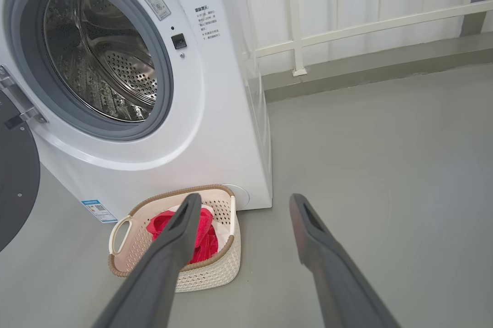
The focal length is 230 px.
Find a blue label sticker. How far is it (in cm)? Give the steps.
Location: (93, 205)
Opposite edges: (88, 200), (110, 222)
Size in pixels = sqrt((110 - 88)^2 + (222 - 200)^2) = 31 px
True size ≈ 10.1 cm
Distance = focal length * true size / size in pixels = 230 * 10.1 / 31 = 74.9 cm
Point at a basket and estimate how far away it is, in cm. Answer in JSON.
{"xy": [204, 274], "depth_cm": 44.9}
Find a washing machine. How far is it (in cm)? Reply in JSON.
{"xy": [75, 96], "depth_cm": 56.1}
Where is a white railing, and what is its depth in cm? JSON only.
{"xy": [411, 18], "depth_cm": 103.3}
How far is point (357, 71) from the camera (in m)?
1.087
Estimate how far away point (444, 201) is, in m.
0.524
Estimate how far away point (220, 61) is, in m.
0.391
